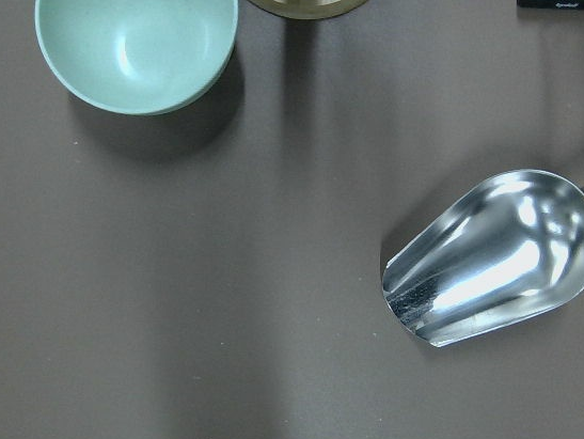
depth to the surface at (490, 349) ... 36 centimetres
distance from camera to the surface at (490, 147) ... 37 centimetres
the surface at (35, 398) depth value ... 37 centimetres
